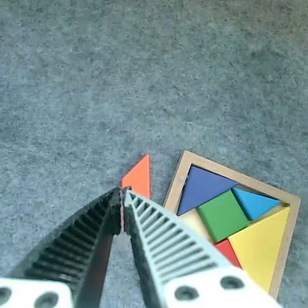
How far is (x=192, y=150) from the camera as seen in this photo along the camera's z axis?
11.21 inches

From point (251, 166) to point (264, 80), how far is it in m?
0.095

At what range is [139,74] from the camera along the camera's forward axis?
11.46 inches

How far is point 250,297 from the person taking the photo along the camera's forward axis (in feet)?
0.237

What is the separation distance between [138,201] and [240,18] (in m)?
0.284

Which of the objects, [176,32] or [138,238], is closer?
[138,238]

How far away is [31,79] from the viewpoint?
0.883 feet

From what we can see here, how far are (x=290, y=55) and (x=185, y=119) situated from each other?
144 millimetres

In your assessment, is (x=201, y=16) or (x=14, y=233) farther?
(x=201, y=16)

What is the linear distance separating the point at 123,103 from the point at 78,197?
0.326 feet

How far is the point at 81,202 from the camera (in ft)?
0.838

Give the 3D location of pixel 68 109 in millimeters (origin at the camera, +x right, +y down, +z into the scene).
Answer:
(-81, -42, 270)

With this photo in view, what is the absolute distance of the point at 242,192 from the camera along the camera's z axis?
27.5cm

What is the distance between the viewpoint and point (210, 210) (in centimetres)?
26.6

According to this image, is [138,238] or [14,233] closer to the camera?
[138,238]

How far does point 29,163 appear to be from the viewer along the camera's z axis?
0.254 metres

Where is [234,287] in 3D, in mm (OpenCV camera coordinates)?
(21, 35, 78)
